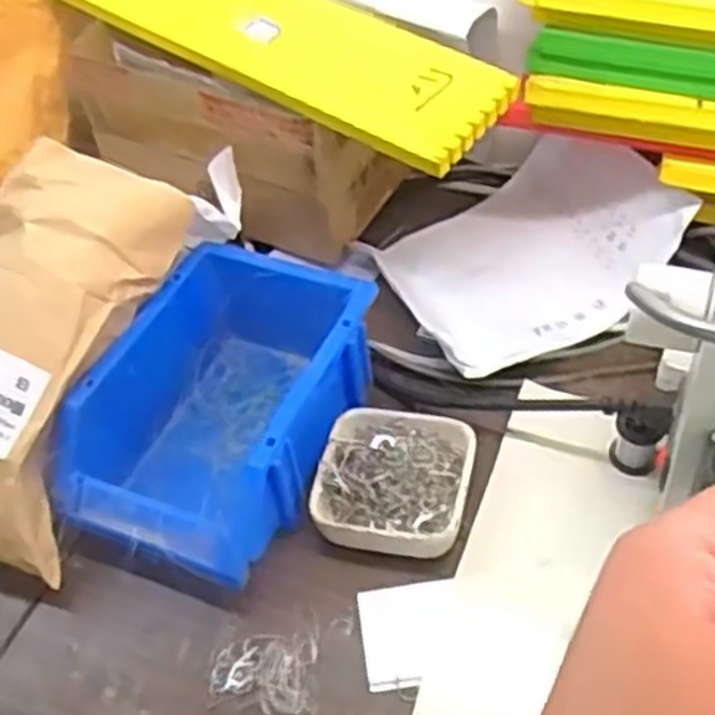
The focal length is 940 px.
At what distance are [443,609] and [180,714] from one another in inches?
5.57

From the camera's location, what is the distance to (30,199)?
0.525 meters

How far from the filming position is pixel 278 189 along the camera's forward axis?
620 millimetres

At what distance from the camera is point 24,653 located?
49.2cm

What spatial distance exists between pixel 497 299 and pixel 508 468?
133mm

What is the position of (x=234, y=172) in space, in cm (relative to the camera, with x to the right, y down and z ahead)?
(-8.0, -12.0, 62.3)

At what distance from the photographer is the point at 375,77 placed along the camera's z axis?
55.9 centimetres

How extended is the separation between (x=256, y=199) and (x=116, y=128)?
0.113m

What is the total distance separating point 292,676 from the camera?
1.530 ft

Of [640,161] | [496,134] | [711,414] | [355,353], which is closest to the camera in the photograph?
[711,414]

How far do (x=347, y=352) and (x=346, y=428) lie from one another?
1.78 inches

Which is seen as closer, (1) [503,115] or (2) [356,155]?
(1) [503,115]

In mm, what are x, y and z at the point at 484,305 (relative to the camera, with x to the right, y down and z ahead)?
(83, -34, 613)

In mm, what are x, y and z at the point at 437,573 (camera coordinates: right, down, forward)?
(43, 115, 495)

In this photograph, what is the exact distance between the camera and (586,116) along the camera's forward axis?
1.820 ft

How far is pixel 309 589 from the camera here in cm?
49.9

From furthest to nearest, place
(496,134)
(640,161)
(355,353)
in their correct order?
(496,134) > (640,161) > (355,353)

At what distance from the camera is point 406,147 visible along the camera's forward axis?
0.526 m

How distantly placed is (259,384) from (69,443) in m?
0.133

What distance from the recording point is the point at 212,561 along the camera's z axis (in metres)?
0.478

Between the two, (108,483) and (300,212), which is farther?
(300,212)

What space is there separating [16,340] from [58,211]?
78 mm

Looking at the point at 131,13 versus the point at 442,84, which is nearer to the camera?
the point at 442,84
